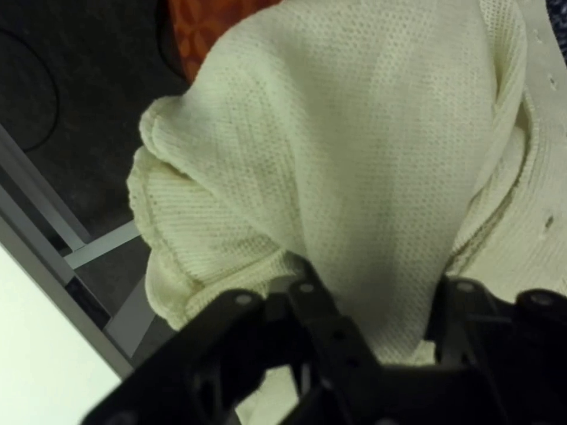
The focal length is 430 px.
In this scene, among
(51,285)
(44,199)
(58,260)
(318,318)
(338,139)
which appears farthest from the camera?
(44,199)

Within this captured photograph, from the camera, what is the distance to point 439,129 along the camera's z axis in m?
0.14

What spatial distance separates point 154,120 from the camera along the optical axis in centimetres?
15.4

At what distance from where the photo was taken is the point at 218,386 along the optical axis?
10.2 cm

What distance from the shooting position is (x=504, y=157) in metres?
0.17

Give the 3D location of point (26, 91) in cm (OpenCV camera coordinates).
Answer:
(-70.4, -33.2, 118.1)

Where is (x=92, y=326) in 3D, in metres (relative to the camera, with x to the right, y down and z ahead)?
(-0.216, 0.129, 0.487)

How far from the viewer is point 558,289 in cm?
18.2

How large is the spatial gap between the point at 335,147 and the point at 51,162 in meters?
1.34

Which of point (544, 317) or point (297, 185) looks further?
point (297, 185)

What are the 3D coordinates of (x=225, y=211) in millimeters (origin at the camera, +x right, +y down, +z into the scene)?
(-20, 0, 145)

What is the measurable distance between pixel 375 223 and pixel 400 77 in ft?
0.15

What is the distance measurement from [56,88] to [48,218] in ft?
1.17

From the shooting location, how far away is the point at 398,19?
133 millimetres

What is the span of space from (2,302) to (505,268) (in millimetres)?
482

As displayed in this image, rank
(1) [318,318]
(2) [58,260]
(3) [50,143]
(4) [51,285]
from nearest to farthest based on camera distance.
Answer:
(1) [318,318] → (4) [51,285] → (2) [58,260] → (3) [50,143]

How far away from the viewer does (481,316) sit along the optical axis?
107 mm

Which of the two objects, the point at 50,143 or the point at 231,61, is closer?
the point at 231,61

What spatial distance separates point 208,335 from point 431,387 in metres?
0.05

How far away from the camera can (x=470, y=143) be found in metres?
0.14

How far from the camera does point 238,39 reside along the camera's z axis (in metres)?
0.14

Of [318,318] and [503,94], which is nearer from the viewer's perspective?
[318,318]
